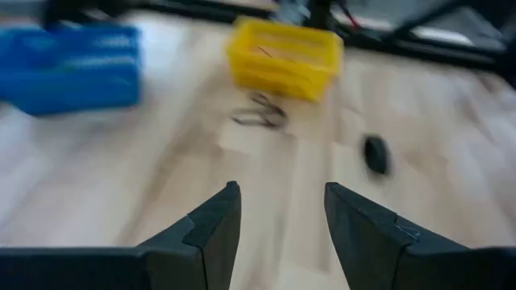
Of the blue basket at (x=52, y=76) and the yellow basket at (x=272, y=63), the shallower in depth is the blue basket.
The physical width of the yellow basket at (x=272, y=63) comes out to 15 cm.
